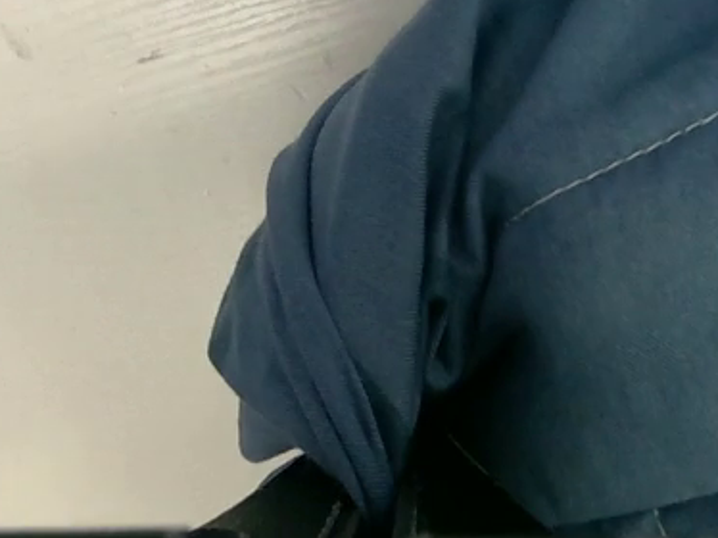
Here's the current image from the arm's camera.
the blue fabric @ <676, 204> lateral side vs the fingertips:
Right
the blue fabric camera range:
168mm
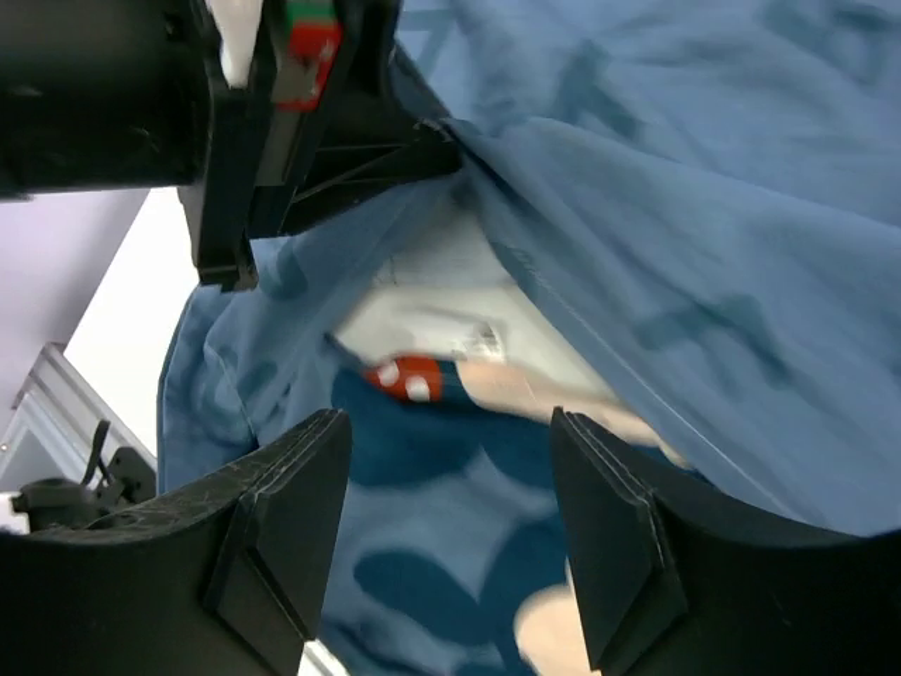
the blue fabric @ <683, 183> lateral side vs the fingertips:
Right
the blue fabric @ <683, 183> camera range:
175mm
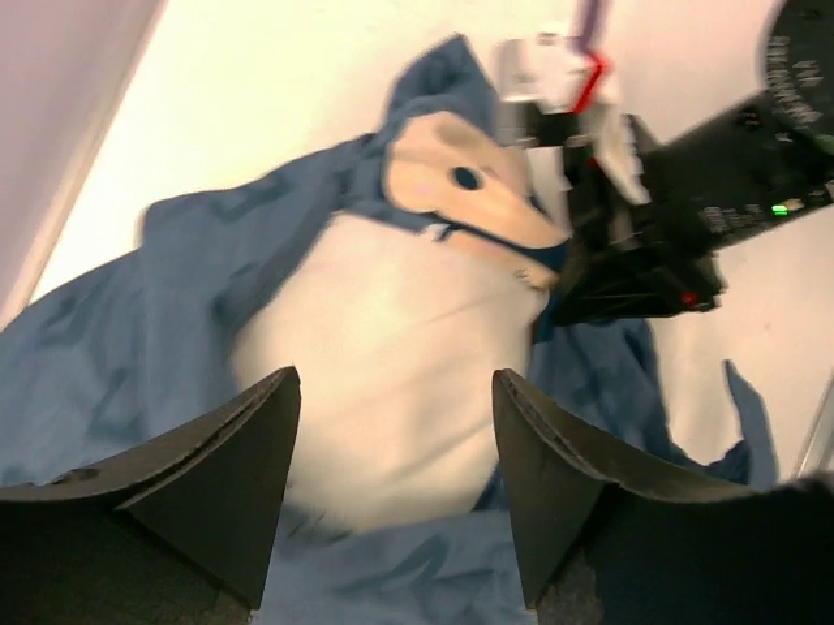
the blue fabric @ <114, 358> lateral side vs the fingertips:
Left
the blue fabric camera range:
281mm
